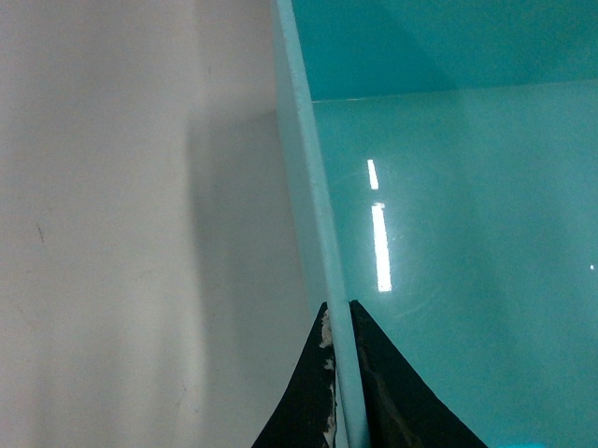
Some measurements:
Say the depth of the spot at pixel (x=476, y=354). (Unit: millimeters) Answer: 168 mm
What distance separates the spot at pixel (x=453, y=176) from the camera, in millimeters? Answer: 190 mm
Looking at this photo, is the spot at pixel (x=182, y=176) or the spot at pixel (x=424, y=405) farther from where the picture was taken? Answer: The spot at pixel (x=182, y=176)
For this image, determine the depth of the spot at pixel (x=131, y=300). (Unit: millimeters) Answer: 161 mm
So how far away from us is the spot at pixel (x=27, y=189) in this picture, in millimeters? Answer: 169 mm
